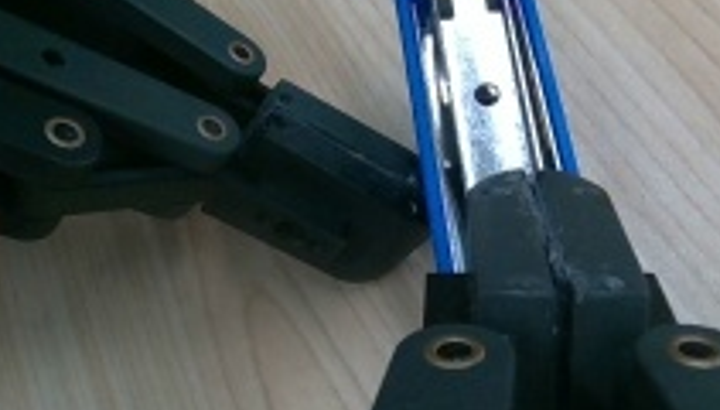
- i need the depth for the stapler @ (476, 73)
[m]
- ~0.109 m.
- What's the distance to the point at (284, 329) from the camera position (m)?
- ~0.153 m.
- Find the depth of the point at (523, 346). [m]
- ~0.076 m.
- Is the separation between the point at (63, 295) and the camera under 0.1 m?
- No.
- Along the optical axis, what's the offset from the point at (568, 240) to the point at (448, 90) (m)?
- ~0.031 m.
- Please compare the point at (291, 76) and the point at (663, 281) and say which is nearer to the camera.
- The point at (663, 281).
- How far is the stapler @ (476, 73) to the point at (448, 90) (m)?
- ~0.005 m.
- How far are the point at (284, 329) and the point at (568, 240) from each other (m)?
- ~0.084 m.
